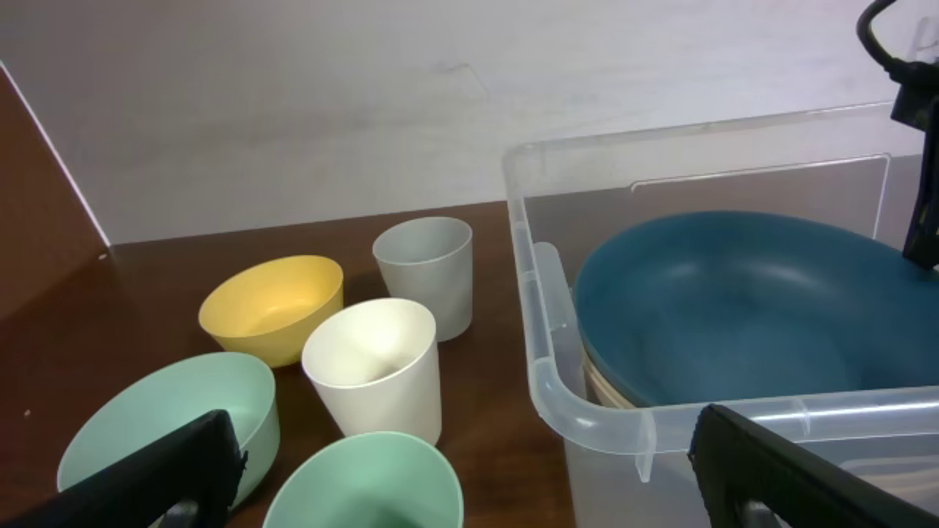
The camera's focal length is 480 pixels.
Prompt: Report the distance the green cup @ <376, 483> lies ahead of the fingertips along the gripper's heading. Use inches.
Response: 3.1 in

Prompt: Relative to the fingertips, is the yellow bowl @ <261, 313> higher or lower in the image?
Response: Higher

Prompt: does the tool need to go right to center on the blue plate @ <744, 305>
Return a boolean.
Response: True

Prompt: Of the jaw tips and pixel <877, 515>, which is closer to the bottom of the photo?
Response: Pixel <877, 515>

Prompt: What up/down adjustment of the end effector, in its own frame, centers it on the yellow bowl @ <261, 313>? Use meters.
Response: Down 0.165 m

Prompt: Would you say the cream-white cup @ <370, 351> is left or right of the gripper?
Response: Left

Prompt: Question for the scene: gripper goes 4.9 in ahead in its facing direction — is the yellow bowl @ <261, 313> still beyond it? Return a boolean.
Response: True

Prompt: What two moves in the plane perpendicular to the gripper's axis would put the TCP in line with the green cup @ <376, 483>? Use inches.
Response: Left 1.7 in, then down 4.4 in

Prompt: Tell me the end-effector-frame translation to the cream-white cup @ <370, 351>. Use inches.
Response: Left 2.6 in, then down 4.5 in, then forward 7.2 in

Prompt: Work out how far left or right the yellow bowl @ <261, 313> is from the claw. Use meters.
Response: Left 0.197 m

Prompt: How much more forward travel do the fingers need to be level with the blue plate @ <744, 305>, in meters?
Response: 0.212 m

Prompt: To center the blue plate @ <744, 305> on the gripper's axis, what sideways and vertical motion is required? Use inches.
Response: Right 7.5 in, then down 3.8 in

